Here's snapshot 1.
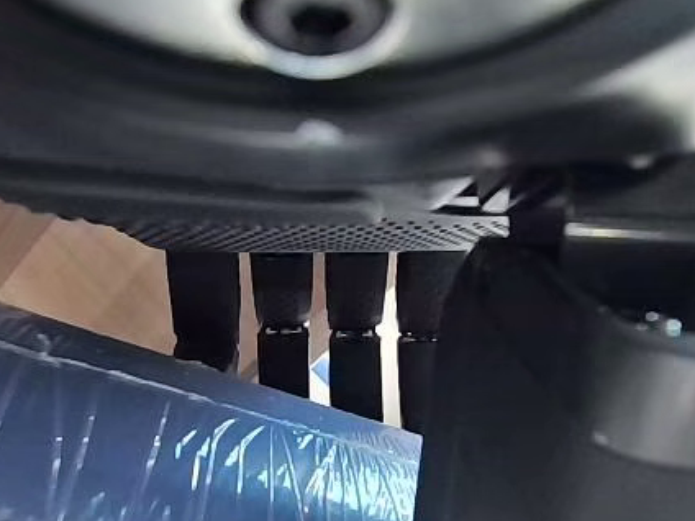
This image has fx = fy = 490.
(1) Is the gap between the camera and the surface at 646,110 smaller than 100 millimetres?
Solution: Yes
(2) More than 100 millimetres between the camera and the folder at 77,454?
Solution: No
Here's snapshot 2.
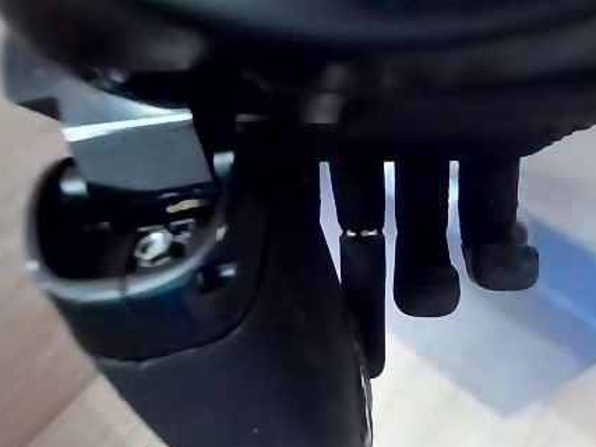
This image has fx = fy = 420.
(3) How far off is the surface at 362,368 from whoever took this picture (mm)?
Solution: 90 millimetres
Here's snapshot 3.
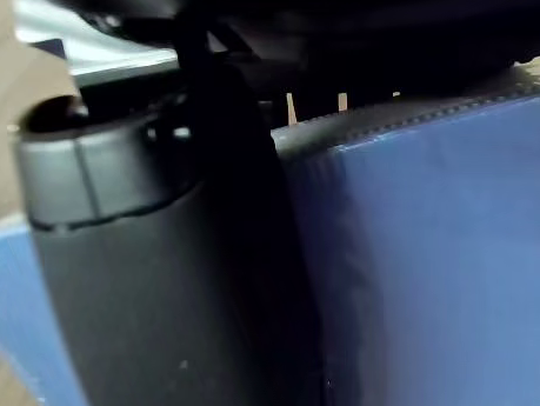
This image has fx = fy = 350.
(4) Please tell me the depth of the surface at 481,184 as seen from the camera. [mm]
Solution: 66 millimetres
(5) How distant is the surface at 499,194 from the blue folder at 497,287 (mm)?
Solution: 22 millimetres
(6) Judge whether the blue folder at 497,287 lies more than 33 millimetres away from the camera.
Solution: Yes
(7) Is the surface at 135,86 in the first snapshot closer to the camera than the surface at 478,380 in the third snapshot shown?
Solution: Yes
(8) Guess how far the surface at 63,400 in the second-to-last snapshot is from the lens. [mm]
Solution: 402 millimetres
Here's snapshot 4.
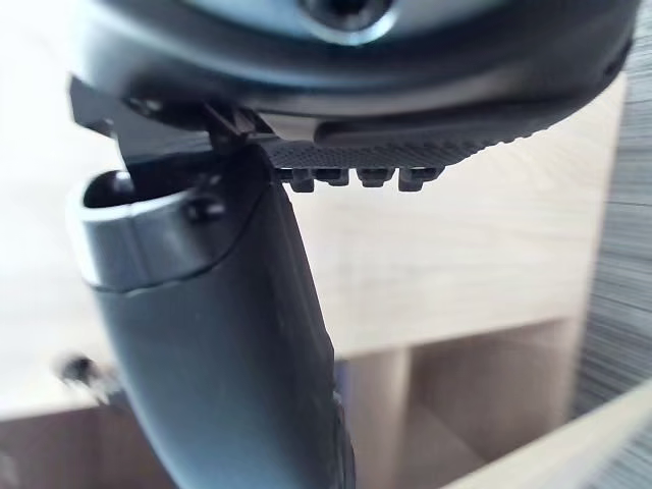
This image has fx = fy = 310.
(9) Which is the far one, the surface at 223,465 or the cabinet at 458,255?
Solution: The cabinet at 458,255
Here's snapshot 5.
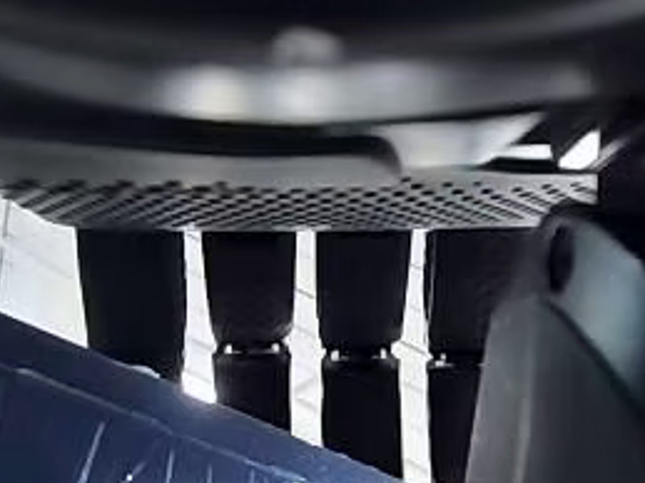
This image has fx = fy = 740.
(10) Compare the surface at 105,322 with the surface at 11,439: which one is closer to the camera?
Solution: The surface at 11,439
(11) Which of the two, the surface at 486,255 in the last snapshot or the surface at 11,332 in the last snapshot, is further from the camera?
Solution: The surface at 486,255 in the last snapshot
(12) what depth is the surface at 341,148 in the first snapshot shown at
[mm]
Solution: 51 millimetres
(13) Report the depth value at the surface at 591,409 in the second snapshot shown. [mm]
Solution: 303 millimetres
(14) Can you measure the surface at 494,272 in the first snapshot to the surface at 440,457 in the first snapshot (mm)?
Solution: 27 millimetres
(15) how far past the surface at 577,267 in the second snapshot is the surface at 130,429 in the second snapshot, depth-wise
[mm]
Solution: 176 millimetres
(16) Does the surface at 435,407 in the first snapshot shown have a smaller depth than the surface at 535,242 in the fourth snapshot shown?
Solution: Yes
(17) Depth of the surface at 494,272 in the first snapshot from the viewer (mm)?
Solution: 60 millimetres
